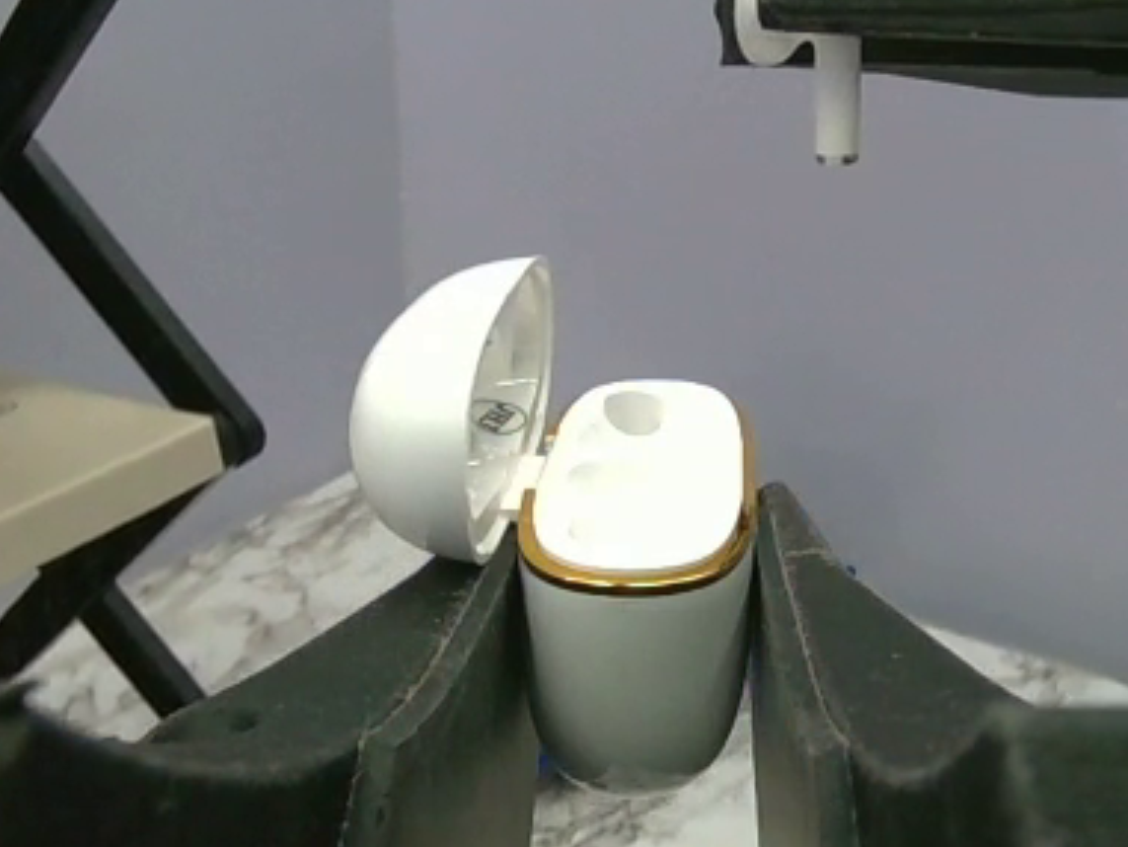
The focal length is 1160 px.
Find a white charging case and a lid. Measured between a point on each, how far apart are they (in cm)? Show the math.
White charging case: at (635, 501), depth ≈ 11.2 cm
Lid: at (457, 380), depth ≈ 10.3 cm
Offset in the image plane ≈ 1.9 cm
Depth offset = 11.2 - 10.3 = 0.9 cm
Total distance = √(offset in the image plane² + depth offset²) = √(1.9² + 0.9²) = 2.1 cm
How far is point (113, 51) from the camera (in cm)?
67.8
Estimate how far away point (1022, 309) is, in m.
0.70
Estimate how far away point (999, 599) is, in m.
0.76
